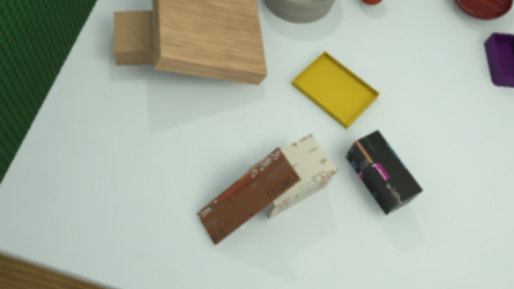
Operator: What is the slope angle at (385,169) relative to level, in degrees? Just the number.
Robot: 1
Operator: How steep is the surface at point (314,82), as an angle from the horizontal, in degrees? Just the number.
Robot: 0
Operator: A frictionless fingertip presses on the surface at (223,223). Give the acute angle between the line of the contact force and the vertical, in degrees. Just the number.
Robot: 38
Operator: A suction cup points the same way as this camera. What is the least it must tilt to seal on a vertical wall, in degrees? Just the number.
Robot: 64
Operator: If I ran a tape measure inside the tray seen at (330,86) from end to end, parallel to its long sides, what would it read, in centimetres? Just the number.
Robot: 9.7
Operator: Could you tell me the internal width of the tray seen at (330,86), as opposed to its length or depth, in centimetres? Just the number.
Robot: 7.0
